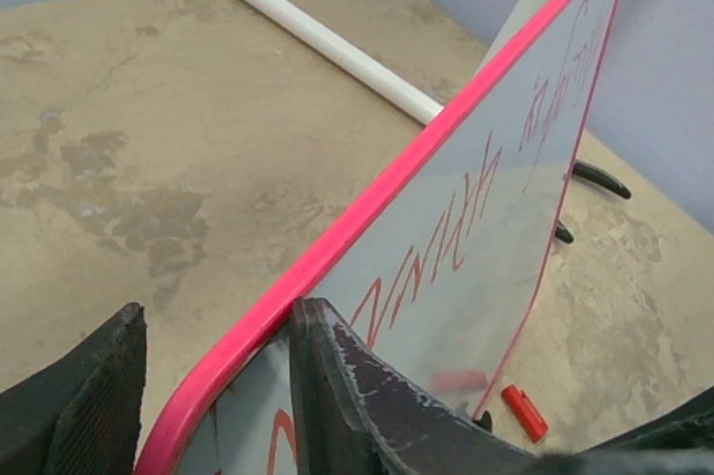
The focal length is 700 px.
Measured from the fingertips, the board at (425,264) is 4.1 inches away.
